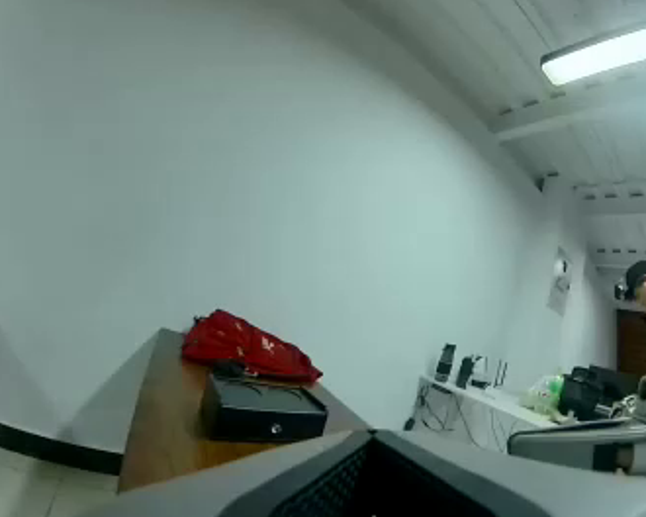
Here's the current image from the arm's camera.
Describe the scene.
A wooden surface against a plain white wall holds a black box with a red fabric item on it. To the right, a white shelf or table carries dark bottle-like items, cables and other clutter. A bright light is fixed to the white ceiling, and a dark, open container is at the bottom of the view.
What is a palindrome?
A palindrome is a word or phrase that reads the same forwards and backwards, such as "level".
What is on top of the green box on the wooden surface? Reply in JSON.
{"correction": "the box is black, not green", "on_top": "a red fabric item"}
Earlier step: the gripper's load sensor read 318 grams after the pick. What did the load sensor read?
The load sensor read 318 grams after the pick.
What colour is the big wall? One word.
White
Depth estimate for the surface at (482, 128), please. Give it in m.
Around 2.08 m.
